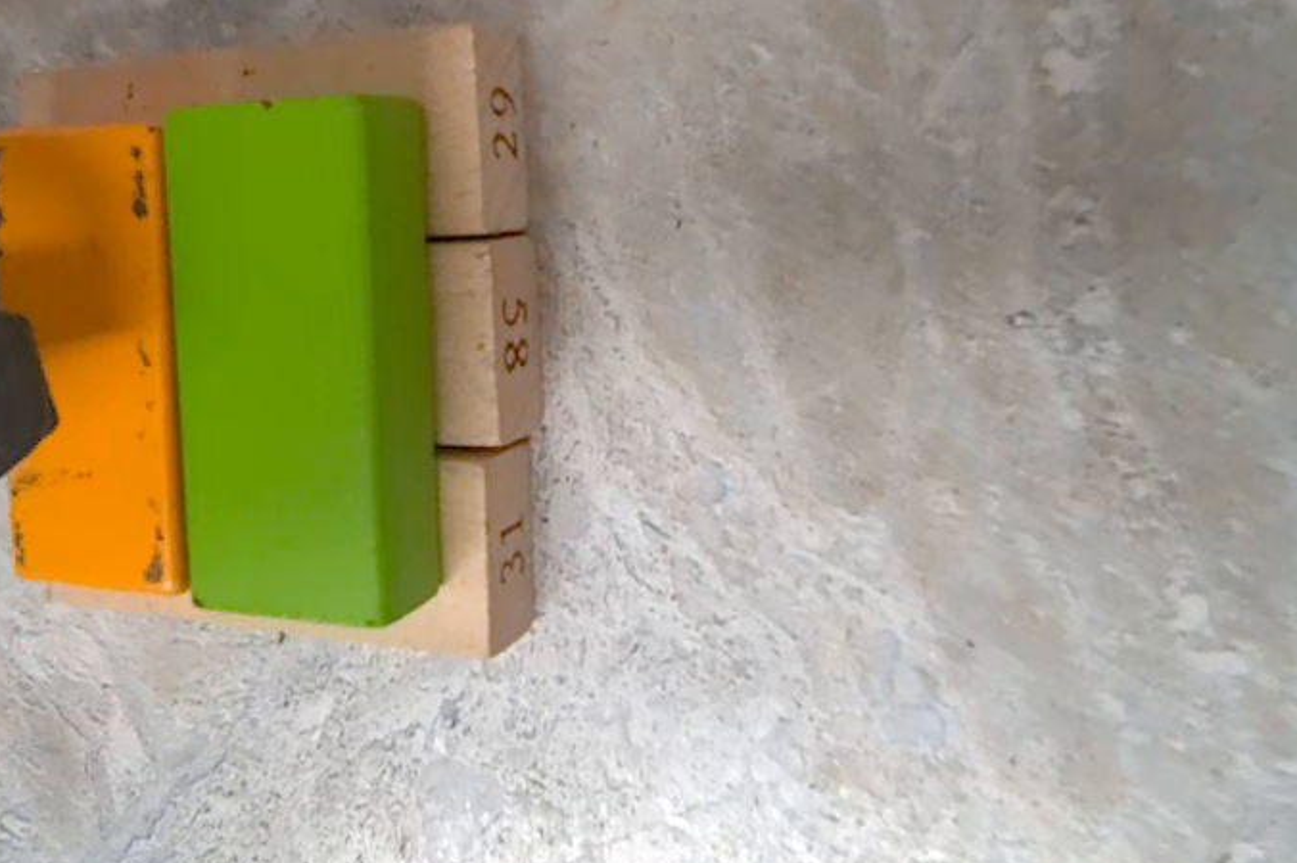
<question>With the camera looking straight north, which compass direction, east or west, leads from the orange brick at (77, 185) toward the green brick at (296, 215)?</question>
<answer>east</answer>
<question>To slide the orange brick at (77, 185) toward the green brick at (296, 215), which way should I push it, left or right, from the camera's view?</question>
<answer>right</answer>
